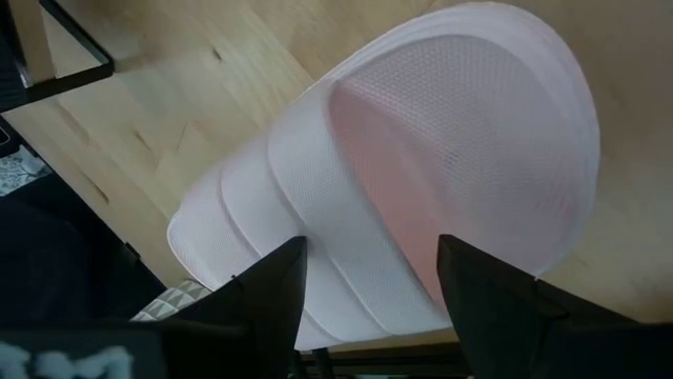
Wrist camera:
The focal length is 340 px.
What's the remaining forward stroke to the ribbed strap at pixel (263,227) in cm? Looks like 1.5cm.
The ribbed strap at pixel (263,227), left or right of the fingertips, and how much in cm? It's 3.8cm left.
